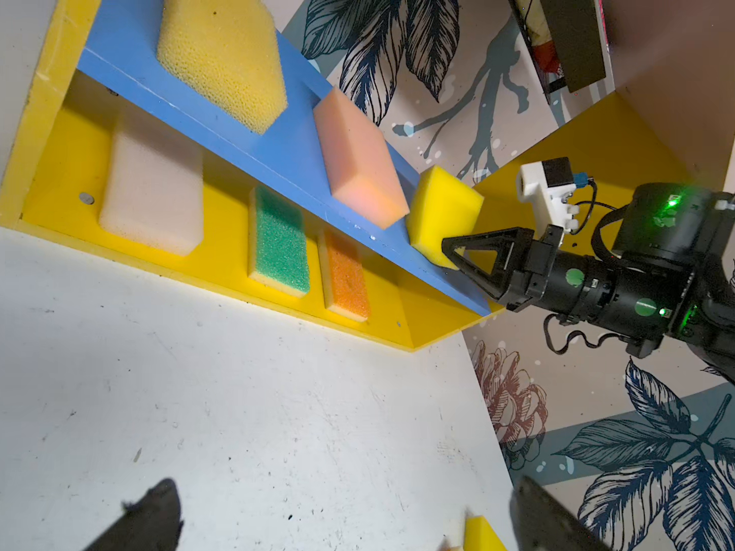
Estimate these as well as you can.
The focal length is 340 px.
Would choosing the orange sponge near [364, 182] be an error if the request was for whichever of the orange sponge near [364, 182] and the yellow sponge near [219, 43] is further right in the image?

No.

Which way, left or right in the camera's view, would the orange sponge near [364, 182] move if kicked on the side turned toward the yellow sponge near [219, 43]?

Right.

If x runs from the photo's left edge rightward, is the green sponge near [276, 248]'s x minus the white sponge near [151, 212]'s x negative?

No.

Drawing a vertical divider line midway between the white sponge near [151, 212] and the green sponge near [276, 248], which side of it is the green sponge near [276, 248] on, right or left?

Right.

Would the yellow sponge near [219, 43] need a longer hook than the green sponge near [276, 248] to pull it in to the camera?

No.

